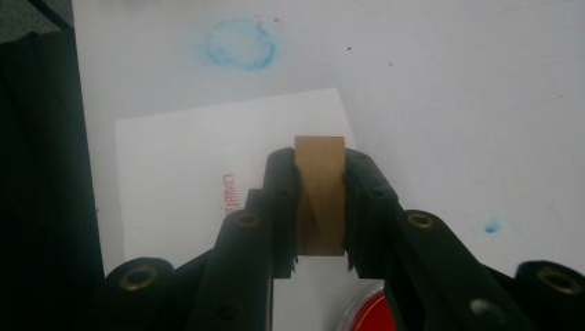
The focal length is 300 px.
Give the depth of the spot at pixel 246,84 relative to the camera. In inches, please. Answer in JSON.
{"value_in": 8.0}

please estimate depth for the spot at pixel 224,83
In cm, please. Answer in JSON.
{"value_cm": 20.1}

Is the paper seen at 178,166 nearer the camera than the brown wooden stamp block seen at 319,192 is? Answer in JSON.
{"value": false}

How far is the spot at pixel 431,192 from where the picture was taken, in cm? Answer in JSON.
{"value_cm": 19.4}

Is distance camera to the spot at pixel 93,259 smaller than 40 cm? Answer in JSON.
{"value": true}

